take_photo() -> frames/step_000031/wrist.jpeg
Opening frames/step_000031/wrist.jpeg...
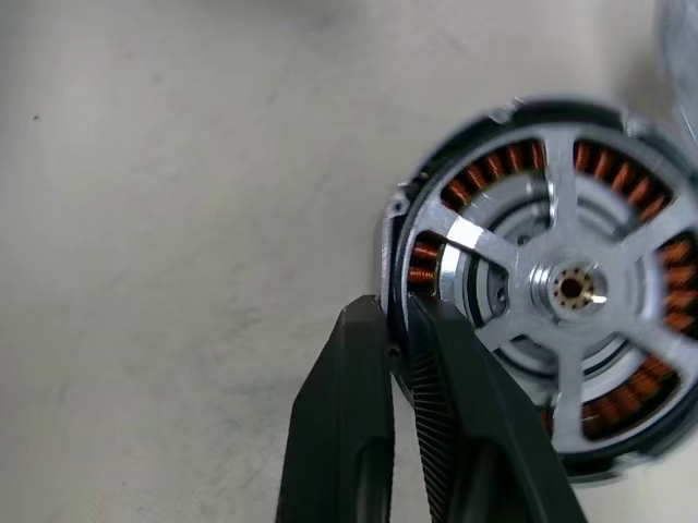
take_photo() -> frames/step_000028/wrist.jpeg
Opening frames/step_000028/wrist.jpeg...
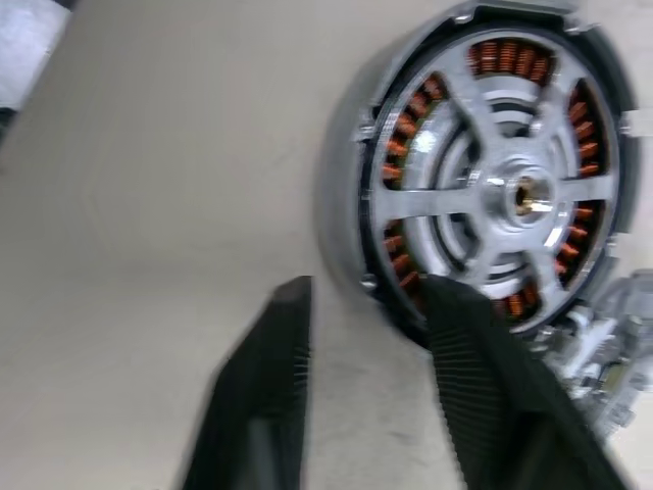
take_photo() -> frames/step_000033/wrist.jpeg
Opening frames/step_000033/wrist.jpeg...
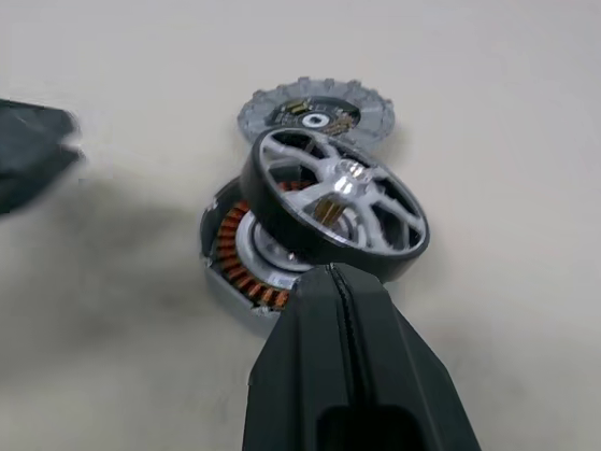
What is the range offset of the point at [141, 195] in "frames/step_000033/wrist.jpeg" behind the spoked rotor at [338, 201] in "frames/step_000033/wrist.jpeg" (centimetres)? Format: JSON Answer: {"answer_cm": 5.0}
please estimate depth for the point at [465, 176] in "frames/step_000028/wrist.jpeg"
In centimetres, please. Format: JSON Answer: {"answer_cm": 10.7}
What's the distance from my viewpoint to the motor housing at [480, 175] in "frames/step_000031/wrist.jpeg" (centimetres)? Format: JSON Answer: {"answer_cm": 9.9}
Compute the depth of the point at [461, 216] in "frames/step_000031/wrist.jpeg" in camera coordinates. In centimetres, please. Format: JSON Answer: {"answer_cm": 9.8}
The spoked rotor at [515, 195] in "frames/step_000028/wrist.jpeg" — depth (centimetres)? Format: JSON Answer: {"answer_cm": 10.9}
